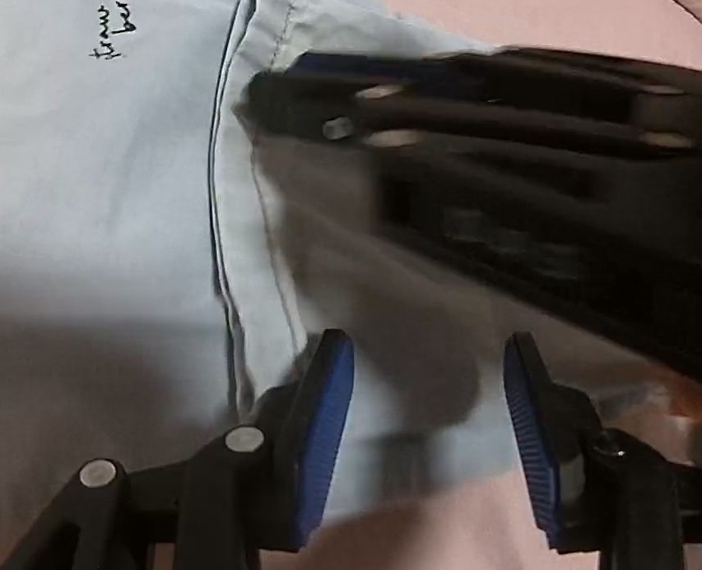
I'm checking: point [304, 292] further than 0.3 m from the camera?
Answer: No.
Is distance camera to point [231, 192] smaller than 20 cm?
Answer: Yes.
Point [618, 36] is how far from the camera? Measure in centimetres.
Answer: 31.2
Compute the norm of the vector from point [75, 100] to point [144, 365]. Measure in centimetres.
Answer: 6.4
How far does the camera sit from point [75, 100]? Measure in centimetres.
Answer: 10.3
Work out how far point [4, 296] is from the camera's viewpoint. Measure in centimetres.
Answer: 8.8
